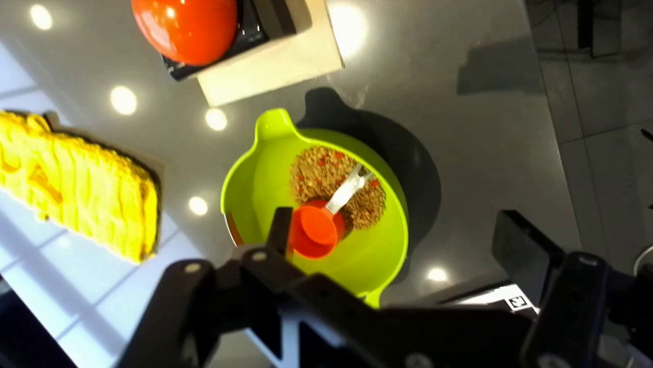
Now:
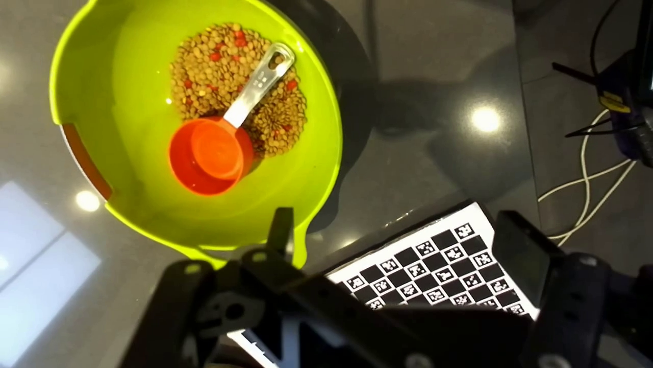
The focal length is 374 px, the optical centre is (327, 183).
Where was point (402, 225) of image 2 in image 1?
[463, 288]
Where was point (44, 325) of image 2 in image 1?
hidden
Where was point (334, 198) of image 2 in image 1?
[407, 265]
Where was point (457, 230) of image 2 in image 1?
[511, 300]
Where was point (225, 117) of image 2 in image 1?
[327, 206]
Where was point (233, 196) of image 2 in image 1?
[330, 258]
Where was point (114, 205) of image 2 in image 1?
hidden
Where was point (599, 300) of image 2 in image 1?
on the gripper
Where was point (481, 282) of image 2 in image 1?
hidden
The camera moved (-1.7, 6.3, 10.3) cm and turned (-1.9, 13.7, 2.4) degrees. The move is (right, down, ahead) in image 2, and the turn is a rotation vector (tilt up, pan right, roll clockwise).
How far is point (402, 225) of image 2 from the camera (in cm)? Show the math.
Same point in image 1: (463, 288)
Lens distortion: small
With the camera's turn undone = (463, 288) rotated by (1.9, -13.7, -2.4) degrees = (371, 266)
Disparity in y = 266 - 225 = 41 px
Pixels from centre = 266 - 183 = 83 px
Depth = (focal length * move down - pixels from centre * move ahead) / disparity = (374 * 6.3 - 83 * 10.3) / 41 = (2356.2 - 854.9) / 41 = 1501.3 / 41 = 36.6 cm
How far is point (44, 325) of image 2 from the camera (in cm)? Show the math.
Same point in image 1: hidden, so can't triangulate
Depth by eye ~ 46.7 cm
